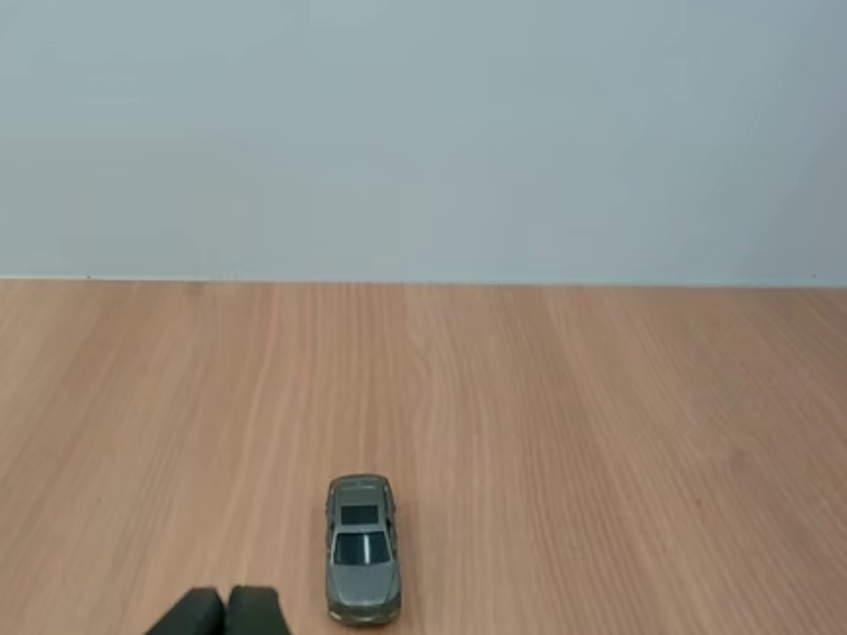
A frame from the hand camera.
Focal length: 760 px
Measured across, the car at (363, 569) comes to 2.4 centimeters.
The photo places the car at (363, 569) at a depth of 26.6 centimeters.
